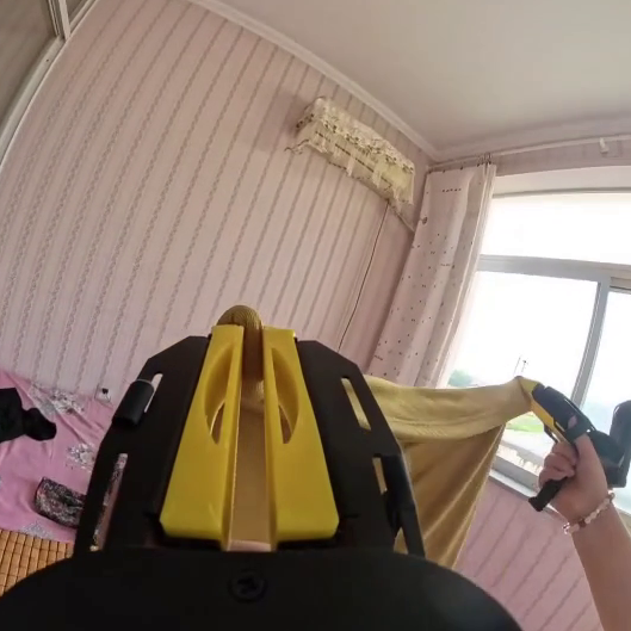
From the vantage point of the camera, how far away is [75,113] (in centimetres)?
129.4

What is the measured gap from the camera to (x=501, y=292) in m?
2.36

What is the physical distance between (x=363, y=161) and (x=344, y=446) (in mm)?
2343

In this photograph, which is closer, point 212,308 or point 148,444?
point 148,444

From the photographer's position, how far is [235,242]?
76.62 inches

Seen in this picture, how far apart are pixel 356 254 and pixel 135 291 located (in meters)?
1.51

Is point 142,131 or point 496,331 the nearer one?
point 142,131

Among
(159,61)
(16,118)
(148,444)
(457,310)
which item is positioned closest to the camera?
(148,444)

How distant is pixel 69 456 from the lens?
1043mm

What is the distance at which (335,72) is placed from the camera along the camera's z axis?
6.407 ft

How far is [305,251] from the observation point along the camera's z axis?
220.1 centimetres

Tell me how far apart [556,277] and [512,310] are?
15.87 inches

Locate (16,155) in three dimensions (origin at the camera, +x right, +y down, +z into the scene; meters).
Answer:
(-1.536, -0.871, 1.177)

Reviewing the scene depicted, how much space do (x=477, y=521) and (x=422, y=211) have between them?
2212mm

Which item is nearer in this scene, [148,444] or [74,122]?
[148,444]

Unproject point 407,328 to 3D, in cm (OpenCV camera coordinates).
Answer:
(65.5, 9.1, 235.7)

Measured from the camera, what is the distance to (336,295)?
2.40 metres

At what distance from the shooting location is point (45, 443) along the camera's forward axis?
1.03m

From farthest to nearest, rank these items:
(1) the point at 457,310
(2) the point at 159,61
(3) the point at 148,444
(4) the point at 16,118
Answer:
(1) the point at 457,310 → (2) the point at 159,61 → (4) the point at 16,118 → (3) the point at 148,444

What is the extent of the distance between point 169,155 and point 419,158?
6.373ft

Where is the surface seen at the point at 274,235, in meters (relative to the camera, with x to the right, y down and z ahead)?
(-0.249, -0.504, 2.065)

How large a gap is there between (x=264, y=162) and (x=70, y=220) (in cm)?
118.4

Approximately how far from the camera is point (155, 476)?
0.204 ft
